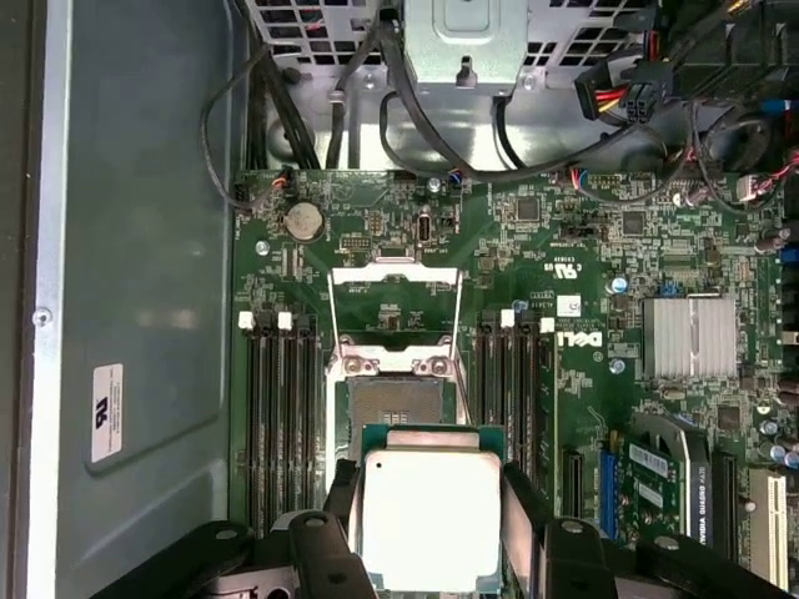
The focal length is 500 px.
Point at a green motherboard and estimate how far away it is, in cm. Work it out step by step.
Pixel: (551, 292)
Edge pixels: (232, 359), (778, 374)
Size in the image = √((778 − 232)² + (374 − 359)²) = 546 px
Real size ≈ 30.1 cm
Depth = focal length × real size / size in the image = 500 × 30.1 / 546 = 27.6 cm
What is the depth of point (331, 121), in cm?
29.4
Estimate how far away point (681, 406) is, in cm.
27.0
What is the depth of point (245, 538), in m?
0.102
